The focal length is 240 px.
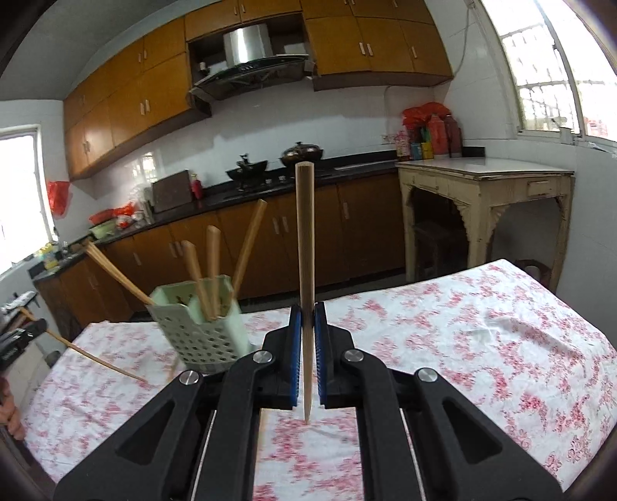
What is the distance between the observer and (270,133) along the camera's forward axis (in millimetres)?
1759

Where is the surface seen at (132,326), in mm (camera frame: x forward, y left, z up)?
(477, 462, -200)

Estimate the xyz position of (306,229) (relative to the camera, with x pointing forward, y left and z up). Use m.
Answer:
(0.097, 0.001, 0.008)

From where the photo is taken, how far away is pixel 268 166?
185.0 centimetres

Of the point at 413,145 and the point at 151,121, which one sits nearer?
the point at 151,121

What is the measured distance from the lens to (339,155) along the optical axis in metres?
1.841

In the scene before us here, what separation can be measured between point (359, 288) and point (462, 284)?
1198 millimetres

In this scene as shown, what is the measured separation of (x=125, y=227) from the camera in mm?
1673

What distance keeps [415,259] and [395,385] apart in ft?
5.069

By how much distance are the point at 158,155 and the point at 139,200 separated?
46.5 centimetres

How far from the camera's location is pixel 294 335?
3.70 inches

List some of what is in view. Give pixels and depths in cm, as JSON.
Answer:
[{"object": "pale side table", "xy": [482, 184], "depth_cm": 59.9}, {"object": "holder", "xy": [201, 328], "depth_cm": 29.3}, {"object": "chopstick", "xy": [305, 250], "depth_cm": 10.0}]

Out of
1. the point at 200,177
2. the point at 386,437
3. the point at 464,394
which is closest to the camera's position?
the point at 386,437

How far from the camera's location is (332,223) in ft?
4.821

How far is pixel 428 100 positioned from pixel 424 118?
419mm

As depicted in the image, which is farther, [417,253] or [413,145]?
[413,145]

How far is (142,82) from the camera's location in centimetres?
117.2

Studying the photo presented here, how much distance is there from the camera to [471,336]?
29.3 centimetres
